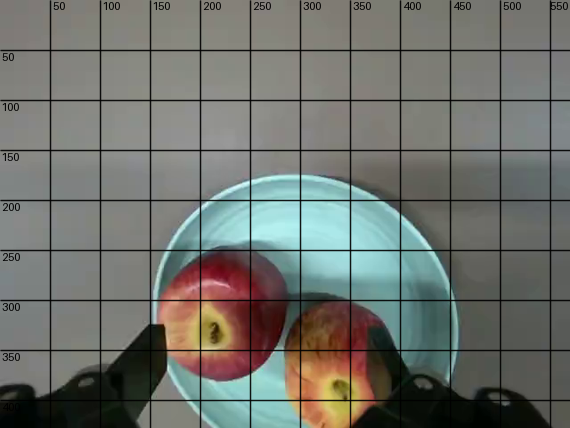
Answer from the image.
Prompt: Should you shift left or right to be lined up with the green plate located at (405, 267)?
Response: right

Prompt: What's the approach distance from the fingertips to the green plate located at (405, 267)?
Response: 2.7 in

